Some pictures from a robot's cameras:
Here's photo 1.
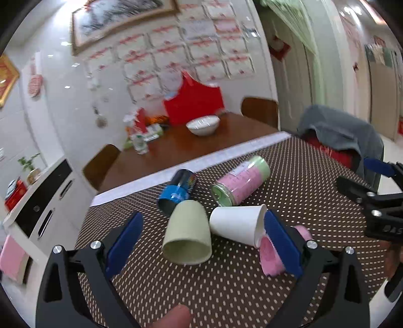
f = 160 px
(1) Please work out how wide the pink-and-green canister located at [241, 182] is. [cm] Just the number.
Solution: 6.6
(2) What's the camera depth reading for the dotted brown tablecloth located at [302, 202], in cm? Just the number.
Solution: 28.0
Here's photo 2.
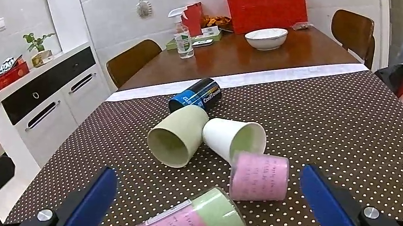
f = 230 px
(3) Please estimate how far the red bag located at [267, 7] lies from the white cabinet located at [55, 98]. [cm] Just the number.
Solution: 136.1
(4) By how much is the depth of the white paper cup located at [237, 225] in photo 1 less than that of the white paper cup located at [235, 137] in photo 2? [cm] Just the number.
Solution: 9.0
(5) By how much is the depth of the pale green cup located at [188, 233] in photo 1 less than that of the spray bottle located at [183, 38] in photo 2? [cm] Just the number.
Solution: 71.5
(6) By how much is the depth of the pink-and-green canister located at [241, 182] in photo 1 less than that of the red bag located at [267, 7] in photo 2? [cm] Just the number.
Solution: 77.3
